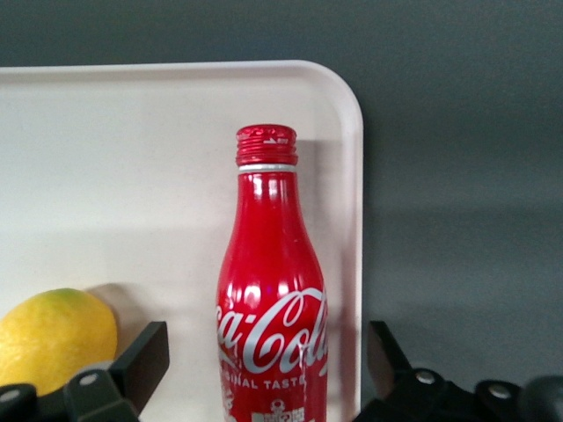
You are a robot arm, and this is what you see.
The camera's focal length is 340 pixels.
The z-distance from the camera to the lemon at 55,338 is 158 mm.
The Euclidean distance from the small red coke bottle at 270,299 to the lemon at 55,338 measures 107 mm.
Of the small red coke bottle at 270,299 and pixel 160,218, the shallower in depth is the small red coke bottle at 270,299.
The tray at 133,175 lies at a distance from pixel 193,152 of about 38 mm.
